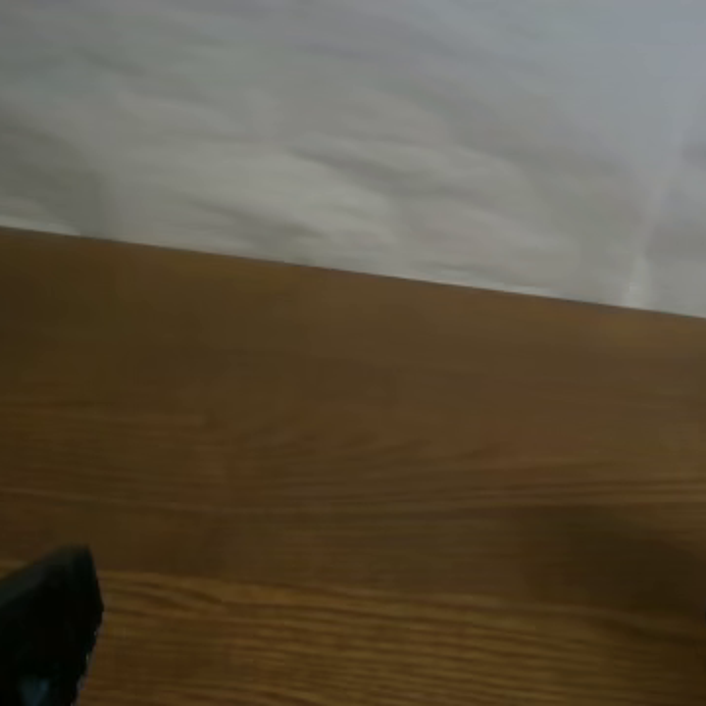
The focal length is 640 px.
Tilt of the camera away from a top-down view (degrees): 60
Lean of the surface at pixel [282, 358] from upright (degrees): 90
